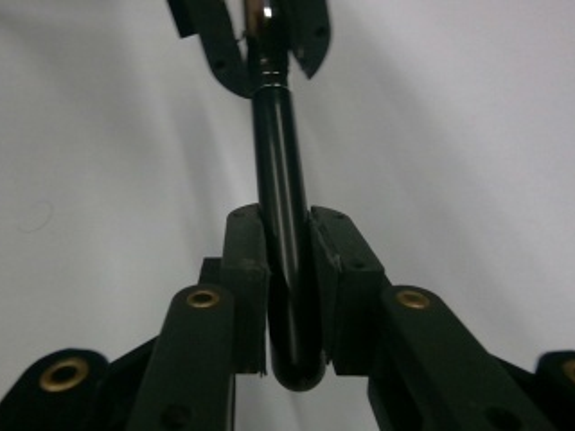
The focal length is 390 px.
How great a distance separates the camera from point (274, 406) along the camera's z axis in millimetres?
116

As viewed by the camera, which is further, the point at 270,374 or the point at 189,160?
the point at 189,160

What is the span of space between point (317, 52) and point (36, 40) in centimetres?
19.1

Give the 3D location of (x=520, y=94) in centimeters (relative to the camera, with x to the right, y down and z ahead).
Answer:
(10.9, -5.7, 19.3)

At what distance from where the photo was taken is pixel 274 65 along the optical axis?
0.094m

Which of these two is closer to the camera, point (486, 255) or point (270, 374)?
point (270, 374)

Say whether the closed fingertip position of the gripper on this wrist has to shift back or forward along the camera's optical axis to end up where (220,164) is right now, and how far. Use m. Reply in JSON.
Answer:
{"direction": "forward", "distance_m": 0.050}

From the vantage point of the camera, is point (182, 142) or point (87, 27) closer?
point (182, 142)

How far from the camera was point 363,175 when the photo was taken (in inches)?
6.44

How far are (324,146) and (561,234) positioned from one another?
3.72 inches

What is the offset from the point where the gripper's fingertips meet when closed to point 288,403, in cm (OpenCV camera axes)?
(0.1, 5.0, 0.4)

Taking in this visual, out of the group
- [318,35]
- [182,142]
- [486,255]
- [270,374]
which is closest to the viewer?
[318,35]

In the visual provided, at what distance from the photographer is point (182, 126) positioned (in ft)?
0.567

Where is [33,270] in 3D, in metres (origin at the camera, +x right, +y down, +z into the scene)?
(-0.092, 0.020, 0.133)

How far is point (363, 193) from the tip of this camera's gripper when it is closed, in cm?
5.8

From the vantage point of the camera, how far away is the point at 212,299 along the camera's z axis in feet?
0.216

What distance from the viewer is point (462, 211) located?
0.513ft

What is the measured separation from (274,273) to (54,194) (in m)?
0.114

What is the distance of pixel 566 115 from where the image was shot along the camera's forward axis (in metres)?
0.187

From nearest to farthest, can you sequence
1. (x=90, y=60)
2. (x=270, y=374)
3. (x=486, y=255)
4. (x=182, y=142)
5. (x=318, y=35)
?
(x=318, y=35), (x=270, y=374), (x=486, y=255), (x=182, y=142), (x=90, y=60)

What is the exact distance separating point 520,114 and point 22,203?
21.9 centimetres

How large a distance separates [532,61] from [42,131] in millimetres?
240

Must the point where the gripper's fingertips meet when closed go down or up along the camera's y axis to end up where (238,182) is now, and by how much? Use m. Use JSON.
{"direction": "up", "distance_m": 0.020}

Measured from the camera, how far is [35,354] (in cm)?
11.9

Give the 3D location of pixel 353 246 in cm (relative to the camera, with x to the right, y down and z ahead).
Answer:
(1.3, 0.6, 7.8)

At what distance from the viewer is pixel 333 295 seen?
2.88 inches
